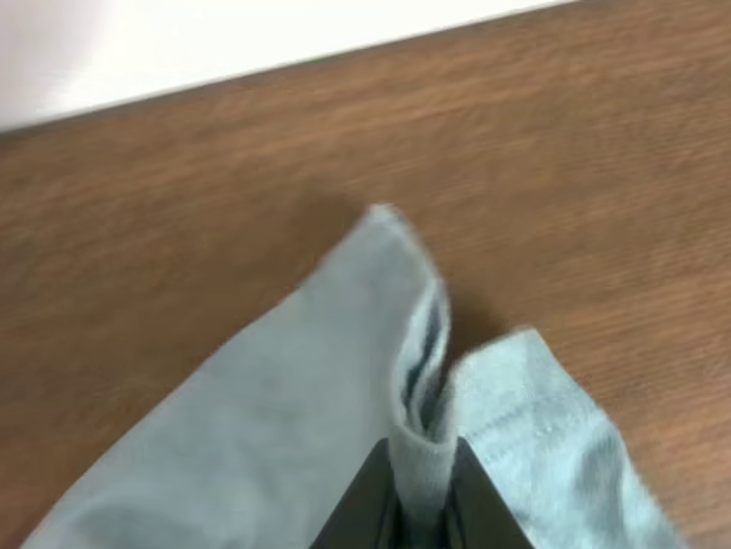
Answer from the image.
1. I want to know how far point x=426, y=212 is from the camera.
Around 151 mm.
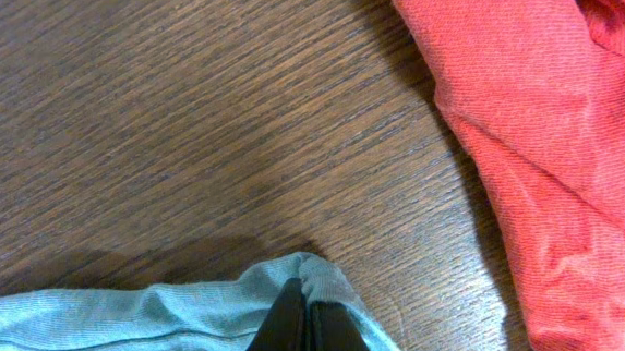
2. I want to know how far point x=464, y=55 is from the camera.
Around 74 mm.
